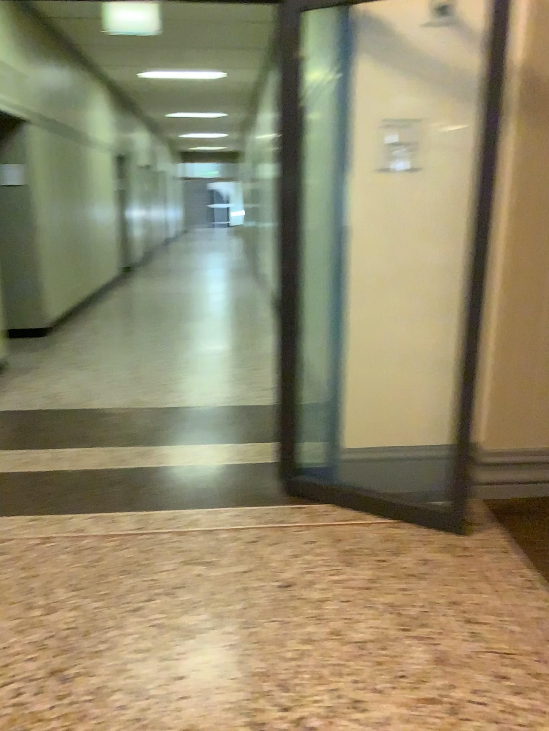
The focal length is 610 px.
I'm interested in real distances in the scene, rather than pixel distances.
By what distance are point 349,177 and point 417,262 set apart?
20.8 inches

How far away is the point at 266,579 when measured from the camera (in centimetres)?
240

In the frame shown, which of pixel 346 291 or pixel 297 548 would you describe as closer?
pixel 297 548

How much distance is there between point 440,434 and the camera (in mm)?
3129

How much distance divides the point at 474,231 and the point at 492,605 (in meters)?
1.47

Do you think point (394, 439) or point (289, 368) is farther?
point (394, 439)

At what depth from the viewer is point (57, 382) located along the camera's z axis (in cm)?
494

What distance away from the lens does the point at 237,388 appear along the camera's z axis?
472cm

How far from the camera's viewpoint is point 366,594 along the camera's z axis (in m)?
2.31

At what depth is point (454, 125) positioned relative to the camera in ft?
9.01

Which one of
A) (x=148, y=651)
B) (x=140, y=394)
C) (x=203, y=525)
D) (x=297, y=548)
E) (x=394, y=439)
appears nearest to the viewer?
(x=148, y=651)

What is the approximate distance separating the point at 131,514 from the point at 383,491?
127cm

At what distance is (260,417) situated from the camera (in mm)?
4152

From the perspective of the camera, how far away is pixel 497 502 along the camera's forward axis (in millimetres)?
3053

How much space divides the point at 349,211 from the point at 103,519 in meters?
1.84

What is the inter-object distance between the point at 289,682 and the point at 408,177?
2155 mm

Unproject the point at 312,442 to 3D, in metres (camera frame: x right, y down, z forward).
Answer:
(0.20, 0.44, 3.11)

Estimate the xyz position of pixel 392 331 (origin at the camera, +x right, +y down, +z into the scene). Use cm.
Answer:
(59, -13, 301)

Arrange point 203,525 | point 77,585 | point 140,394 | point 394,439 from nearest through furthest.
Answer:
point 77,585 < point 203,525 < point 394,439 < point 140,394

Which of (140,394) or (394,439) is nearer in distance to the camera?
(394,439)

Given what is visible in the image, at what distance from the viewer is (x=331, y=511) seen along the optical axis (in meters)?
2.94

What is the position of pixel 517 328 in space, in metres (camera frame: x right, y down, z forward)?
(1.19, -0.14, 2.97)

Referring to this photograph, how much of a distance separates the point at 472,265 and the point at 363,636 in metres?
1.66
